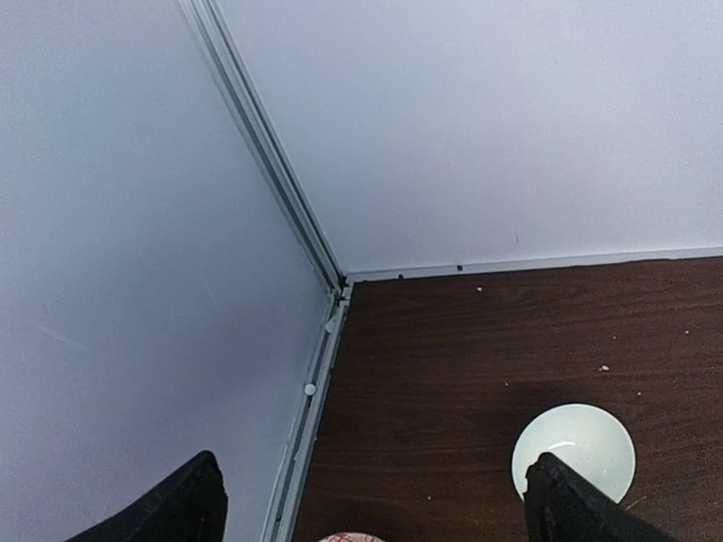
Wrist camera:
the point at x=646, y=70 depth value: 0.319 meters
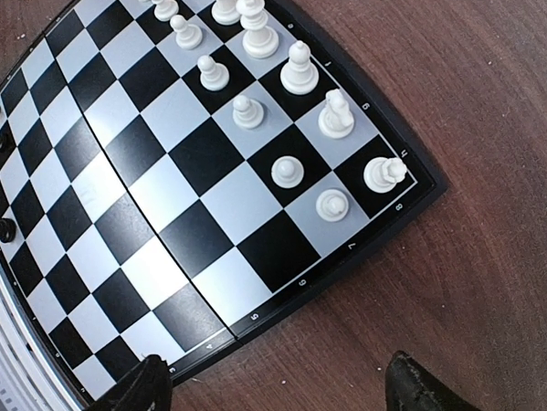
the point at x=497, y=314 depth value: 0.160 meters
